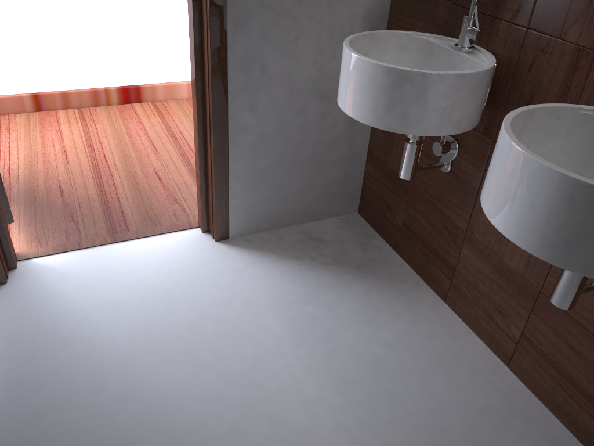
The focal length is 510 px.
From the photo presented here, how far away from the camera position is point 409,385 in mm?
1540

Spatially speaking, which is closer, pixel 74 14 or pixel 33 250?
pixel 33 250

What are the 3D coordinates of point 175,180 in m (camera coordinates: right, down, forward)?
(-0.58, -0.20, 2.45)

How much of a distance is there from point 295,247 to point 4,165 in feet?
4.90

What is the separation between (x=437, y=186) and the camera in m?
1.78

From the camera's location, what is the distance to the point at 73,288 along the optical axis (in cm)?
179

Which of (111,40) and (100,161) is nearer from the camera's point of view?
(100,161)

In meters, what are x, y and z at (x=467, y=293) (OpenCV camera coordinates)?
(0.57, 0.24, 1.73)

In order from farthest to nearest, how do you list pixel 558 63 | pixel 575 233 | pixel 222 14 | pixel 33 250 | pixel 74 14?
pixel 74 14 > pixel 33 250 > pixel 222 14 > pixel 558 63 > pixel 575 233

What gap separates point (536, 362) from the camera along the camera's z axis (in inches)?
59.4

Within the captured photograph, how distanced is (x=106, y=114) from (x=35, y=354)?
6.10 ft

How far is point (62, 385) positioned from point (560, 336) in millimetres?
1395

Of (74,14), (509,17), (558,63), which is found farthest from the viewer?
(74,14)

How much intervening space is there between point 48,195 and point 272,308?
1.20m

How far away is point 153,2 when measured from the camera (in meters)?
2.97

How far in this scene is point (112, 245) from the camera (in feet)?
6.59

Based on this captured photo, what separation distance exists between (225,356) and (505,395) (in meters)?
0.85

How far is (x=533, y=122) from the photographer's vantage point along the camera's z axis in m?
1.11

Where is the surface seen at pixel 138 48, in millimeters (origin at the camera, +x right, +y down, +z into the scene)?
(-947, -1041, 3072)

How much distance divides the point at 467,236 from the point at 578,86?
0.59m

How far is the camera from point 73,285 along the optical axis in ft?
5.93

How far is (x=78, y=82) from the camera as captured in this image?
3.04 metres
